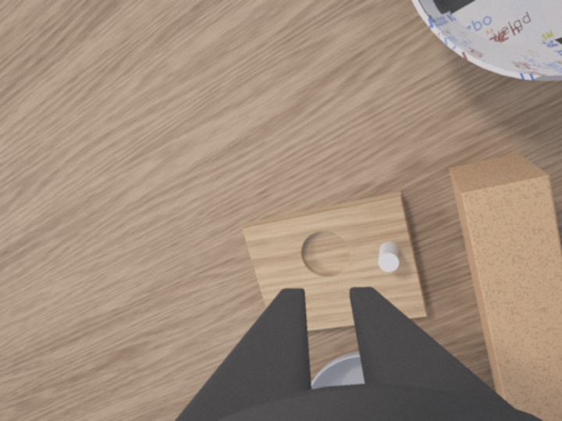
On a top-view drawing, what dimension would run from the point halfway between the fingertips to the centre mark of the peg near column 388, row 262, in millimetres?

Approx. 43 millimetres.

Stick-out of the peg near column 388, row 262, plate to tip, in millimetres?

Approx. 18 millimetres.

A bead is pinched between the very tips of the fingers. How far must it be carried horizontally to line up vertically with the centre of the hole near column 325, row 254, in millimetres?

Approx. 51 millimetres.

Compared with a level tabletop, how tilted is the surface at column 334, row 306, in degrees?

Approx. 0 deg.

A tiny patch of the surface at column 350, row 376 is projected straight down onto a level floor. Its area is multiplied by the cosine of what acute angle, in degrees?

Approx. 2 deg.

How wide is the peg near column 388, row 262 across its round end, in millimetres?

Approx. 11 millimetres.

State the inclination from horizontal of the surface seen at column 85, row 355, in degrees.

Approx. 0 deg.

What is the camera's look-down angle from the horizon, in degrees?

Approx. 68 deg.

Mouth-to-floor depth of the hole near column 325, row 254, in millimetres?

Approx. 5 millimetres.

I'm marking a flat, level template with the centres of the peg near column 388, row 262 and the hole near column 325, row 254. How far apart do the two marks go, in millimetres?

Approx. 38 millimetres.

